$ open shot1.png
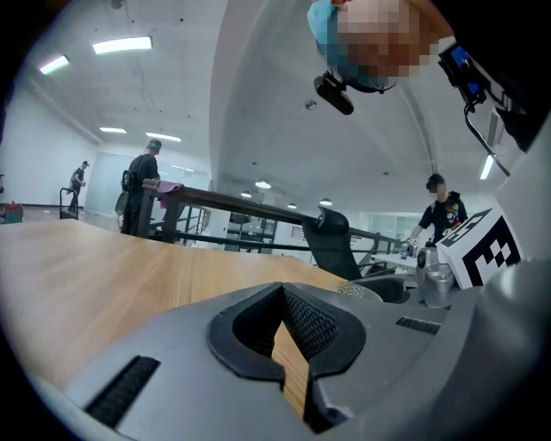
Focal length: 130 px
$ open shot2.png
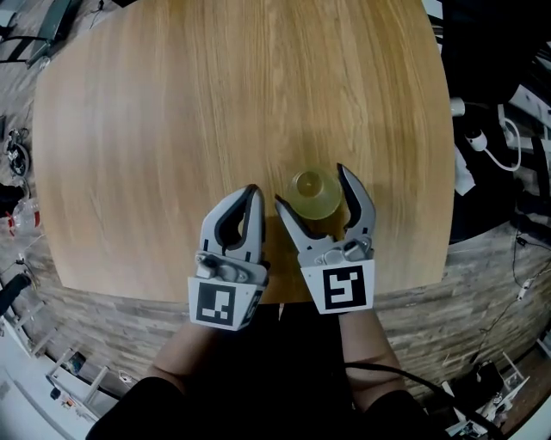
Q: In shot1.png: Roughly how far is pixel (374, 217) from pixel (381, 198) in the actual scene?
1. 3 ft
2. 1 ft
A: 1
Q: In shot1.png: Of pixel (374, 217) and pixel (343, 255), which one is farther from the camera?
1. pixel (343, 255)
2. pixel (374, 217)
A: 2
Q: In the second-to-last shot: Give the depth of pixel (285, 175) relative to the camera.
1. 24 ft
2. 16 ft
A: 2
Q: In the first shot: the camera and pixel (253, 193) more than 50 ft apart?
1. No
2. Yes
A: 1
